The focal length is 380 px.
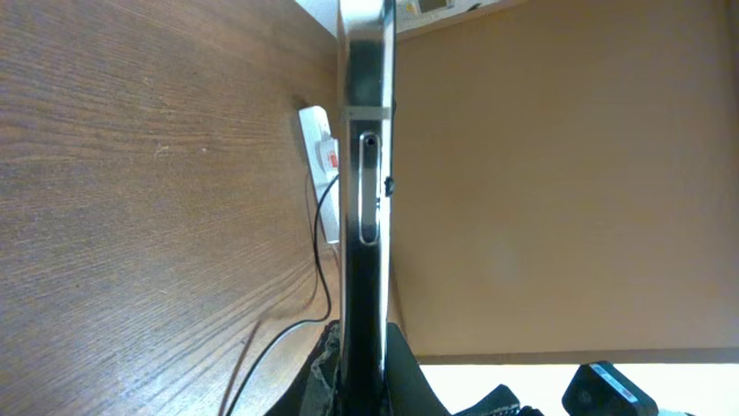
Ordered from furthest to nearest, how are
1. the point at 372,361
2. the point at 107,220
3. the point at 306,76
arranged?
the point at 306,76
the point at 107,220
the point at 372,361

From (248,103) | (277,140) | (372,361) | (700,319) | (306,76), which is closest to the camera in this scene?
(372,361)

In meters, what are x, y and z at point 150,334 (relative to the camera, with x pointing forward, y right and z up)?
(0.246, -0.145, -0.083)

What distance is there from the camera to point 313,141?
55.1cm

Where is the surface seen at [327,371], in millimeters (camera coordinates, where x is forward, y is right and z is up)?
(67, -8, -29)

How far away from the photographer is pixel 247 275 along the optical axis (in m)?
0.361

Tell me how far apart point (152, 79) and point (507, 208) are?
0.802 metres

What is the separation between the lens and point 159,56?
0.299 metres

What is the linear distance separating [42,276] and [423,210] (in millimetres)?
816

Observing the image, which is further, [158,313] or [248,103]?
[248,103]

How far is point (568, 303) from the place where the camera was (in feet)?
2.946

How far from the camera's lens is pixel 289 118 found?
0.518 metres

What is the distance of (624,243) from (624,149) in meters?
0.215

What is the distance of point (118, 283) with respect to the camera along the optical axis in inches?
9.07

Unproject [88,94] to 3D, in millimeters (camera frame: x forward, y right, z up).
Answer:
(233, -177, 72)

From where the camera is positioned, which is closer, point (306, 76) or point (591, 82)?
point (306, 76)

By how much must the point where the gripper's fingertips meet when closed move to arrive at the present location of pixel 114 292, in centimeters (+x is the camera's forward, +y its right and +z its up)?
(13.2, -15.5, -1.8)

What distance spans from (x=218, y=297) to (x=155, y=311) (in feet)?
0.217

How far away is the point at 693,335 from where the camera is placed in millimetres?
847

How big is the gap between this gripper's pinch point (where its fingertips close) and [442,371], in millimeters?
974

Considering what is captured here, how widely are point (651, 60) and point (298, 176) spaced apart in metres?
0.838

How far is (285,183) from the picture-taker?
476mm

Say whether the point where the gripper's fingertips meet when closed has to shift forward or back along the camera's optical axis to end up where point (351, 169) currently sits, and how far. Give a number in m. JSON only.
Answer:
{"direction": "back", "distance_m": 0.028}

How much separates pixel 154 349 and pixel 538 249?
0.855 metres

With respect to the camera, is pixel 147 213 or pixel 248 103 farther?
pixel 248 103

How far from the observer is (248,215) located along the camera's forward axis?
15.04 inches

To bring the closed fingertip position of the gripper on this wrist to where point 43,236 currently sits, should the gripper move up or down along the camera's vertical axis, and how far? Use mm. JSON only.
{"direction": "up", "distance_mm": 19}
